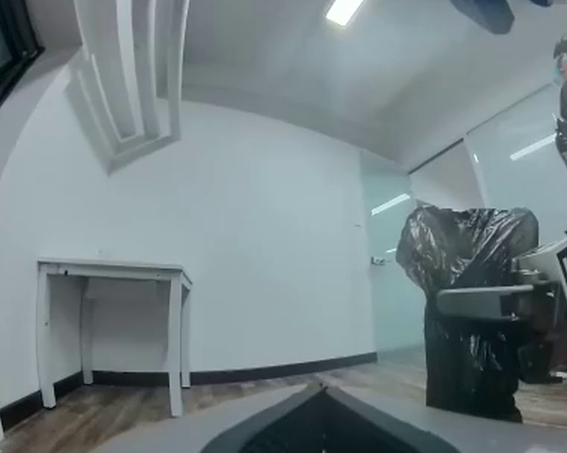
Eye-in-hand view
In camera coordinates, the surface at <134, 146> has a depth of 77.3 in.
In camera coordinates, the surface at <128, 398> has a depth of 40.4 in.
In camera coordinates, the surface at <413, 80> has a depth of 93.1 in.
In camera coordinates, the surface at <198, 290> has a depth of 65.7 in.
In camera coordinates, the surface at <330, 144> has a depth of 103.0 in.
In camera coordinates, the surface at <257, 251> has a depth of 75.3 in.
